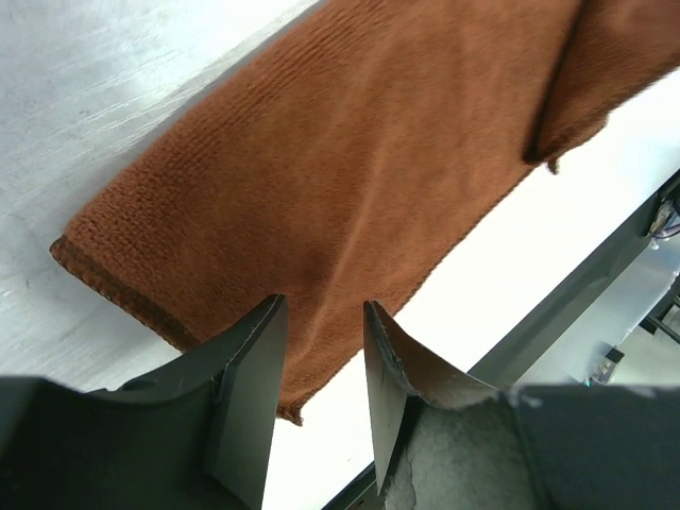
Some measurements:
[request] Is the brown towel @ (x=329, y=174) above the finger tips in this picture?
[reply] Yep.
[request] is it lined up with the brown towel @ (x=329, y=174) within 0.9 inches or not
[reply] Nope
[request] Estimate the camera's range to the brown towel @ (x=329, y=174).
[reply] In this image, the depth of the brown towel @ (x=329, y=174) is roughly 5.7 inches.
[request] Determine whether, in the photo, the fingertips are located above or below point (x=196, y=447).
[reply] In the photo, the fingertips are above point (x=196, y=447).
